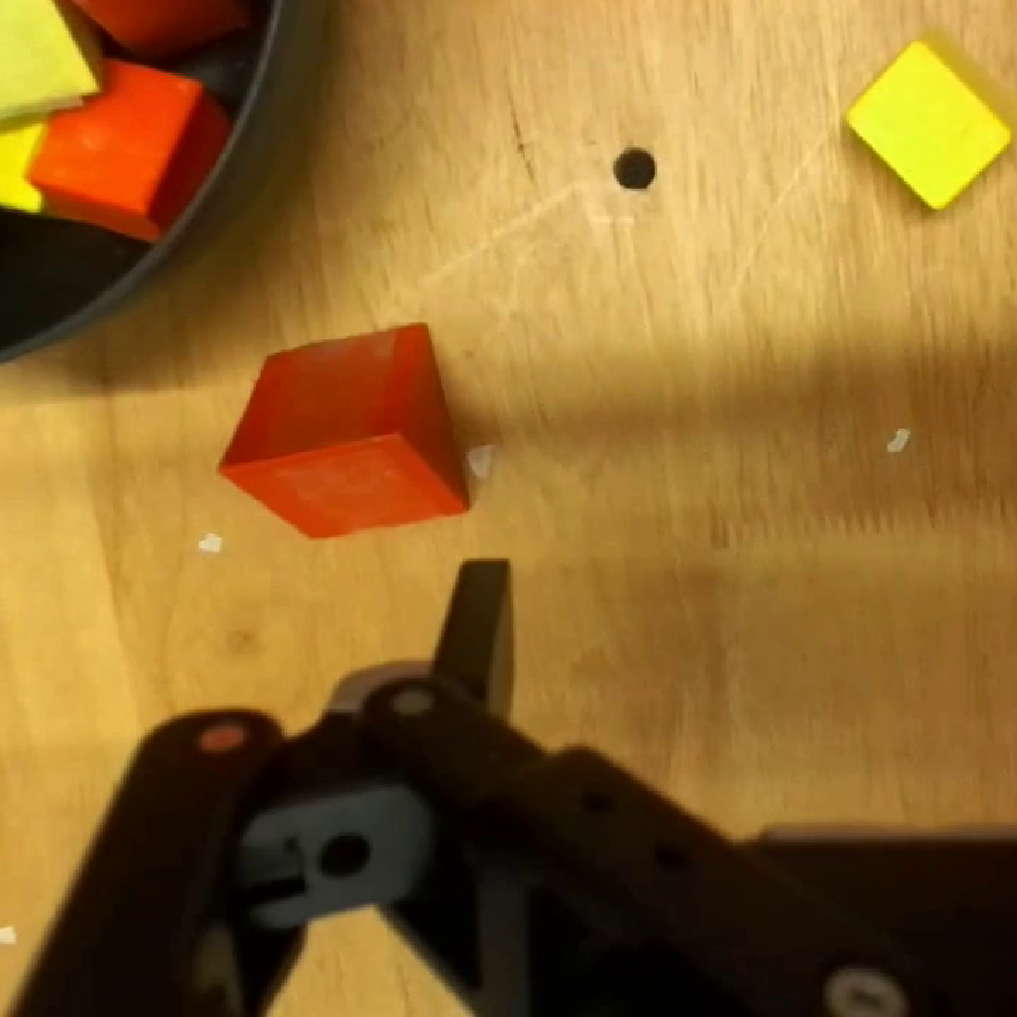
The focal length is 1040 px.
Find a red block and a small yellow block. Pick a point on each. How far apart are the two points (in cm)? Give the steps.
Red block: at (126, 146), depth ≈ 21.7 cm
Small yellow block: at (930, 126), depth ≈ 20.7 cm
Offset across the image ≈ 16.5 cm
Depth offset = 21.7 - 20.7 = 1.0 cm
Total distance = √(offset across the image² + depth offset²) = √(16.5² + 1.0²) = 16.5 cm
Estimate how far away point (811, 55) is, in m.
0.23
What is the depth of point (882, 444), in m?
0.24
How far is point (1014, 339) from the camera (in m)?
0.23
